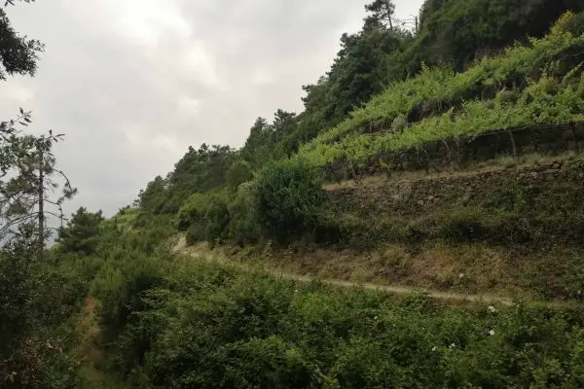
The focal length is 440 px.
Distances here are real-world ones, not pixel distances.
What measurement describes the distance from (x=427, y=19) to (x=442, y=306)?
21.8 meters

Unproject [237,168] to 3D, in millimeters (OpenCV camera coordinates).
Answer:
(-3055, -1459, 24766)

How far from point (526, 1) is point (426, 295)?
16080 millimetres

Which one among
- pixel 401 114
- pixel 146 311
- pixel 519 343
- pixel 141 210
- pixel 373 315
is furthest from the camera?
pixel 141 210

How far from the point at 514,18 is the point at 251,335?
18.4 meters

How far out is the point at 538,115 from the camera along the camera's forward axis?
1216 cm

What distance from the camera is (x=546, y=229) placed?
9.52 meters

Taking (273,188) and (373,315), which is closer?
(373,315)

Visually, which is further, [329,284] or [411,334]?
[329,284]

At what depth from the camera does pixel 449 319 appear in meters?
8.20

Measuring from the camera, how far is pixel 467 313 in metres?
8.36

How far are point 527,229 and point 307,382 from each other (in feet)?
19.8

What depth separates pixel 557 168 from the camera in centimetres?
1032

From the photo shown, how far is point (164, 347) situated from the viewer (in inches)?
368

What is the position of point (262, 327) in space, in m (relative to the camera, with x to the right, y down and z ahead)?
(-0.60, 2.69, 8.87)

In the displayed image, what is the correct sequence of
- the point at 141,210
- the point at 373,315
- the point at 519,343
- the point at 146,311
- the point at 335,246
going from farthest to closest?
the point at 141,210 → the point at 335,246 → the point at 146,311 → the point at 373,315 → the point at 519,343

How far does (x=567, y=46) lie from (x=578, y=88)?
10.6 ft

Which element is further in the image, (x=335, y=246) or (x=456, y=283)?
(x=335, y=246)

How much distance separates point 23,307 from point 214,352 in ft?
11.2

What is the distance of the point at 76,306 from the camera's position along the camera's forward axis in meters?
14.1

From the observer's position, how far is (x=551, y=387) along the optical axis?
5871mm

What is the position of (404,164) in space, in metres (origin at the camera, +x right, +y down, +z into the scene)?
(3.83, -1.01, 14.90)

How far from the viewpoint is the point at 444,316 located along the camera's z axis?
8617mm
